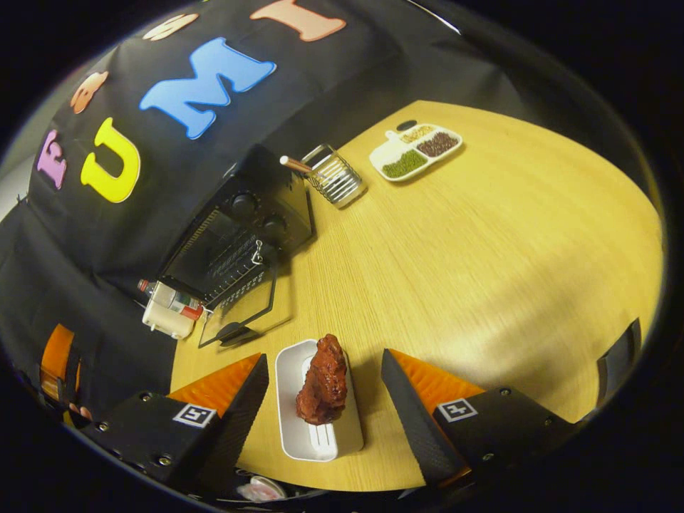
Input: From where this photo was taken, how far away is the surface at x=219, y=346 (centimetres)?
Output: Approx. 41.4 cm.
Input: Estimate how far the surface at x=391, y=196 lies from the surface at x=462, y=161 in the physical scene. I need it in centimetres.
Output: Approx. 12.9 cm.
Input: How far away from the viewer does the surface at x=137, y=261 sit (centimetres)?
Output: Approx. 67.1 cm.
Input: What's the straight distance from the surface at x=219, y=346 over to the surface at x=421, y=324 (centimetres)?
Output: Approx. 43.4 cm.
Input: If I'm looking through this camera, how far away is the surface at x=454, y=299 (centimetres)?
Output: Approx. 18.9 cm.
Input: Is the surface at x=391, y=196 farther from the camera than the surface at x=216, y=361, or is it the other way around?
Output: The surface at x=216, y=361.
